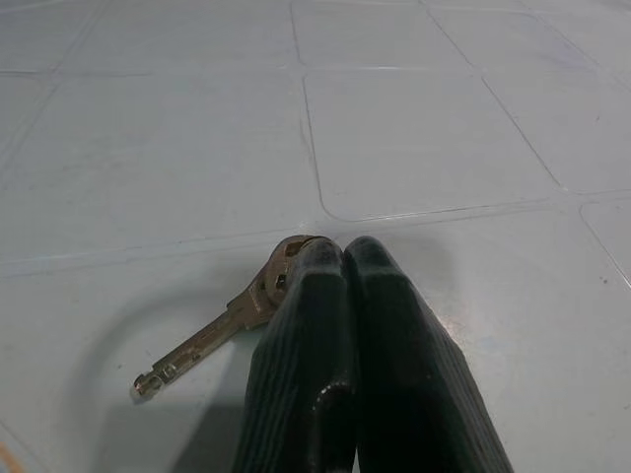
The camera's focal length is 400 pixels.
Guess how far pixel 24,291 is from the lens. [meters] No need to be exact. Just the number.
0.11
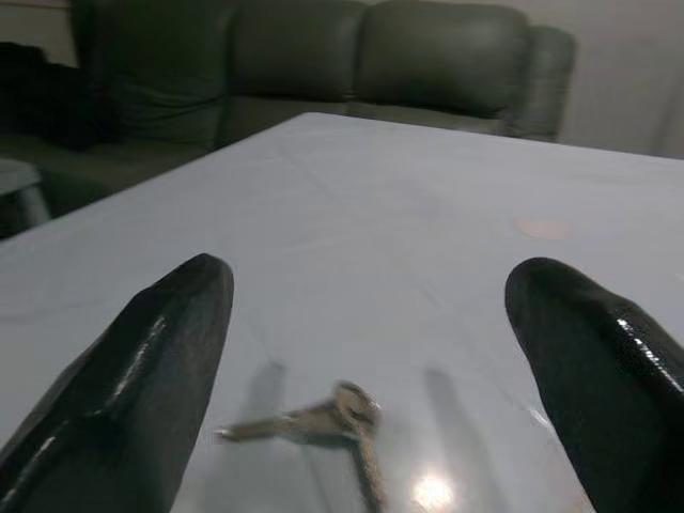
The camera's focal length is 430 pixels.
Guess how far pixel 401,416 is from the lens. [meters] No need to be exact. Just the number.
0.19
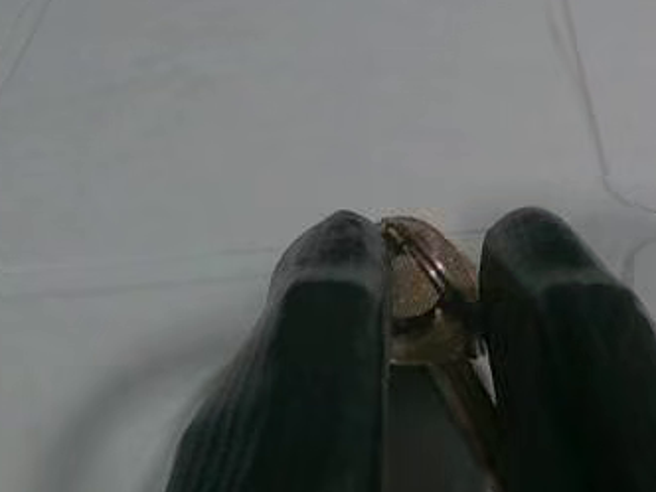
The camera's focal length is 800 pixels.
Guess how far pixel 581,64 is from the lens. [meters] No need to be exact. Just the number.
0.15
